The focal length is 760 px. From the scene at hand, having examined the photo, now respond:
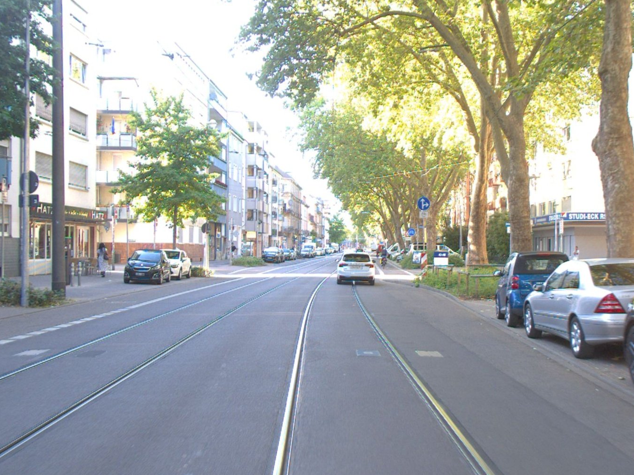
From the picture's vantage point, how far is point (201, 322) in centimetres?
1640

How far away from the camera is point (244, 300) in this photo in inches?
922

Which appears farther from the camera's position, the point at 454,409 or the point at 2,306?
the point at 2,306

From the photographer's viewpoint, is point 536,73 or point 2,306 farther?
point 2,306

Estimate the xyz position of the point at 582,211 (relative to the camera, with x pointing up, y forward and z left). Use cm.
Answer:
(188, 5646, -2004)

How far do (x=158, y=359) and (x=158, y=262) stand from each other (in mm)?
23862

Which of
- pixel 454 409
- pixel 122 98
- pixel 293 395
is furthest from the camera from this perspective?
pixel 122 98

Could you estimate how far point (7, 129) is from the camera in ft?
72.1

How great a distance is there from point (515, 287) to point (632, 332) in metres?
6.97

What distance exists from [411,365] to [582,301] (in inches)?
115

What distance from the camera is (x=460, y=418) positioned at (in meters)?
6.90

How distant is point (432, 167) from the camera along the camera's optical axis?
230 feet

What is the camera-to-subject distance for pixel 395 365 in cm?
1019

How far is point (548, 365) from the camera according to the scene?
34.6ft

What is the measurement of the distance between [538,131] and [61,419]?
44286mm

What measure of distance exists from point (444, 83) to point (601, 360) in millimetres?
27458

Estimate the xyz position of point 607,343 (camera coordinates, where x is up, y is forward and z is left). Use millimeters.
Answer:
(-1515, 11170, -4355)

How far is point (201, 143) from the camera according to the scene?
46.4 metres

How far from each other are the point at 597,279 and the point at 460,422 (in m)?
4.78

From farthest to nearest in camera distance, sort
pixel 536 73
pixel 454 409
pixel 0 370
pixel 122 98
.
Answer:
pixel 122 98 > pixel 536 73 > pixel 0 370 > pixel 454 409

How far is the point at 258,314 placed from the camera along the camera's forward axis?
18147 mm

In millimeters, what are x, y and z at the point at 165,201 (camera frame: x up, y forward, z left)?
(2004, 44631, 8750)

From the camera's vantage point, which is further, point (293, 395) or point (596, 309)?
point (596, 309)
